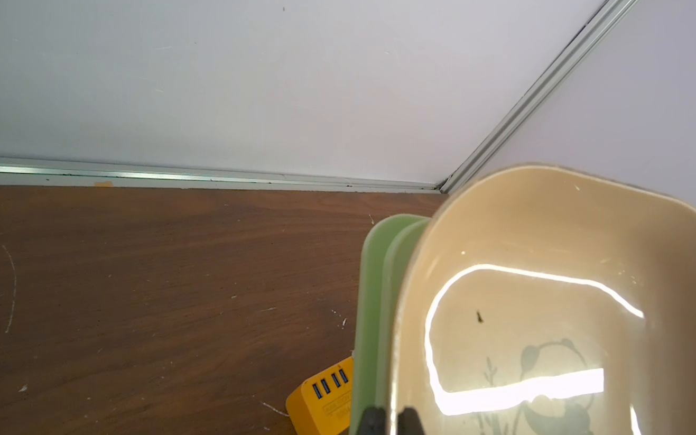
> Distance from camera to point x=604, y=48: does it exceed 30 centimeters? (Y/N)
Y
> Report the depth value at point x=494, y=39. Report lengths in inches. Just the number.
19.8
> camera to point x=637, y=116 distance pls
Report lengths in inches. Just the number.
21.1
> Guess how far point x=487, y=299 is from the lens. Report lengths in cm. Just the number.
12.8
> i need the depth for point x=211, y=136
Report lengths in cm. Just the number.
42.0
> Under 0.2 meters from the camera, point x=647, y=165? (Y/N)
N
